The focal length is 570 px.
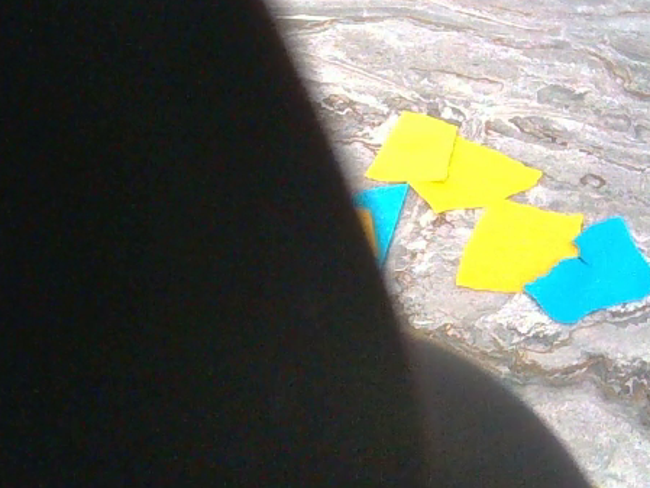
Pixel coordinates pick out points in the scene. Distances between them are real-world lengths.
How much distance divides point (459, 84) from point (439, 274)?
16.0 centimetres

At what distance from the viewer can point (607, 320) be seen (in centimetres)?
29.6

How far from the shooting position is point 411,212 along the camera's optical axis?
1.132 feet

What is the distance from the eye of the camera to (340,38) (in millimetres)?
446

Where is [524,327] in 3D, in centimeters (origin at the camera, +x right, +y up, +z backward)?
(10.5, -4.4, -29.7)

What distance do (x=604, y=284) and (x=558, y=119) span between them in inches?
5.06

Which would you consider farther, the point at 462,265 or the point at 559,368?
the point at 462,265

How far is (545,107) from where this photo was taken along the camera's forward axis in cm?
38.6

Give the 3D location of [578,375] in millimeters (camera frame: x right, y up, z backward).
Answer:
(126, -65, -281)

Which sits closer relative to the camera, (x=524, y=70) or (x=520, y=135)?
(x=520, y=135)

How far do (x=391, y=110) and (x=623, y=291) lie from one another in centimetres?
18.9

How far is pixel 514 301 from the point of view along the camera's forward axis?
307 mm

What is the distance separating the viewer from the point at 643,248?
1.044 feet

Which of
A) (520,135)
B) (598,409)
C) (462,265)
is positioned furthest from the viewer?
(520,135)

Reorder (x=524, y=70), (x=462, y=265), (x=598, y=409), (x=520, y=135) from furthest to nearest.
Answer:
(x=524, y=70) → (x=520, y=135) → (x=462, y=265) → (x=598, y=409)

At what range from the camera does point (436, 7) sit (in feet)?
1.504

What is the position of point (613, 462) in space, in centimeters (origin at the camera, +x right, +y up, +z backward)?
(13.1, -9.9, -25.7)

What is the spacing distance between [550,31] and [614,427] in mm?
302

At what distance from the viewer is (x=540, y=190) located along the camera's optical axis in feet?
1.137

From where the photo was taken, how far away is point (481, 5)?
0.456m

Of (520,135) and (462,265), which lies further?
(520,135)

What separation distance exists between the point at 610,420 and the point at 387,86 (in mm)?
260

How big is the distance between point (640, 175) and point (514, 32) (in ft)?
0.514
